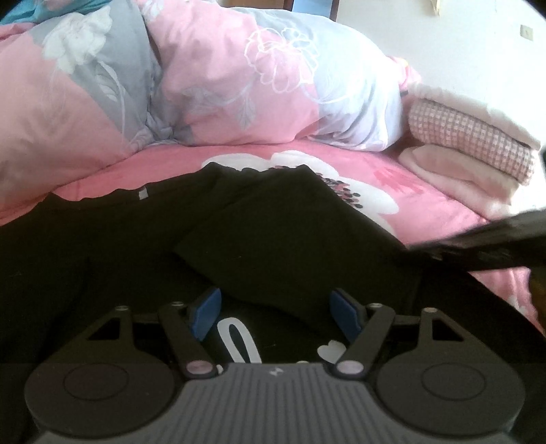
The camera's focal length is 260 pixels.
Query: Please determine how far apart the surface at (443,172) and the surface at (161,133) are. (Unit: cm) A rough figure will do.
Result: About 53cm
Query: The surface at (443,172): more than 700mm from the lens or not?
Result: No
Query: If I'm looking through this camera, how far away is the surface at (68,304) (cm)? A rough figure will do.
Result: About 11cm
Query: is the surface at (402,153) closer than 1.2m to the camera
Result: Yes
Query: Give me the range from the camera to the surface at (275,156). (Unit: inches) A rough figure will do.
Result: About 15in
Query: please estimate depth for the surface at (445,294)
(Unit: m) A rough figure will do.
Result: About 0.16m
